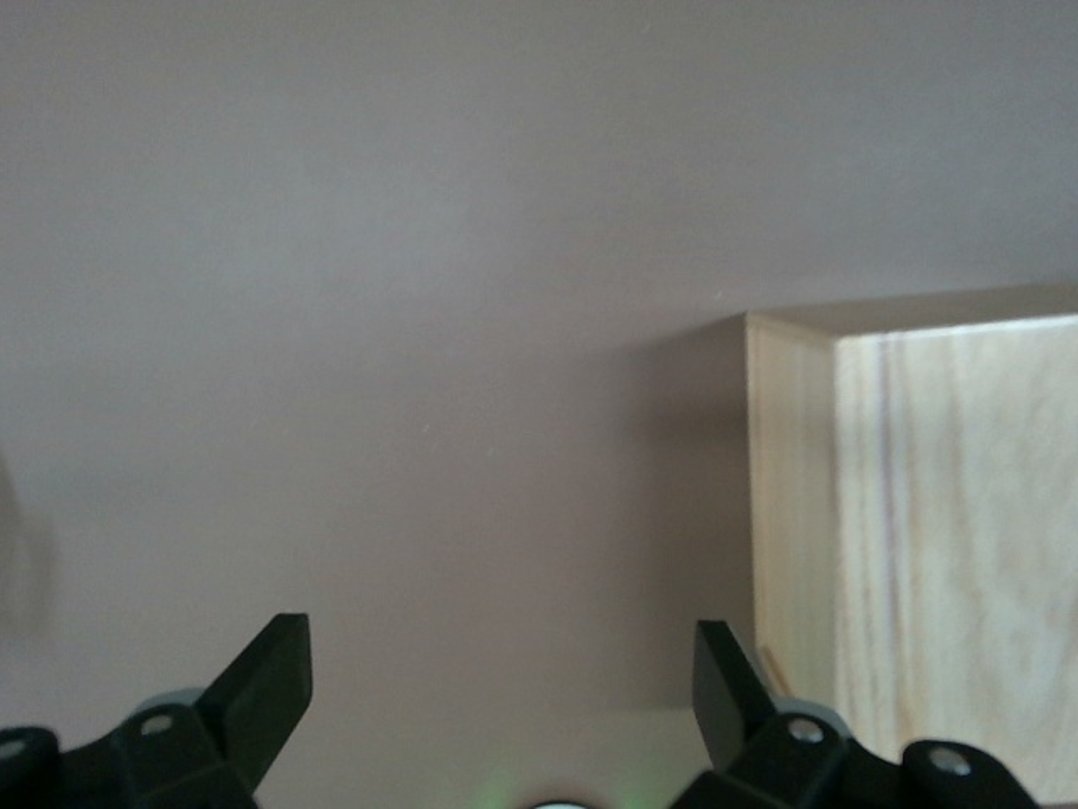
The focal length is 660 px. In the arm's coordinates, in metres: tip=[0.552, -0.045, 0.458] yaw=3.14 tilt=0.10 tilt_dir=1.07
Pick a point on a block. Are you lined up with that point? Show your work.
Block: at (915, 420)
Where the gripper would land: (557, 390)
Gap right in the picture ≈ 0.228 m
Gap up in the picture ≈ 0.009 m, ignoring height (the point only appears below the landing spot because of the viewpoint)
Picture right, in the arm's axes = (cos(yaw), sin(yaw)) = (cos(3.14), sin(3.14)) = (-1.000, 0.002)
Picture up, in the arm's axes = (-sin(yaw), cos(yaw)) = (-0.002, -1.000)
Move = gap right * picture right + gap up * picture up = 0.228 * (-1.000, 0.002) + 0.009 * (-0.002, -1.000) = (-0.228, -0.009) m
Goal = tip + move = (0.552, -0.045) + (-0.228, -0.009) = (0.324, -0.054) m
Distance to move = sqrt((-0.228)^2 + (-0.009)^2) = 0.228 m
Lined up (within 0.02 m)? 0.228 >= 0.02, so no
